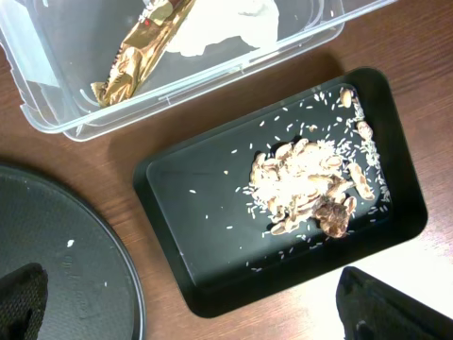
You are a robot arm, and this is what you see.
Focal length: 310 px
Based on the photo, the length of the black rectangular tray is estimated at 275 mm.
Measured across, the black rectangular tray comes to 188 mm.
